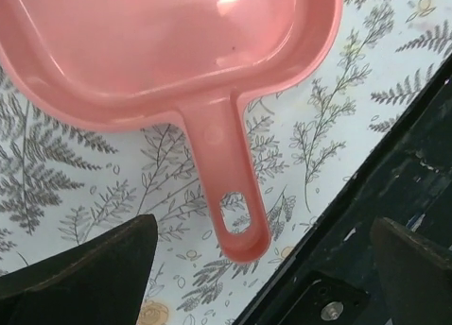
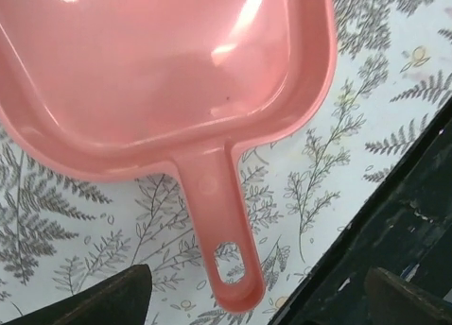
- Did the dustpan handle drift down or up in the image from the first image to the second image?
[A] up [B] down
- B
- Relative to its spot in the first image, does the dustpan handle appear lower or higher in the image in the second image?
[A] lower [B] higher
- A
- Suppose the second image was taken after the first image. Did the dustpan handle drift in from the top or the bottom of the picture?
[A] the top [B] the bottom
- A
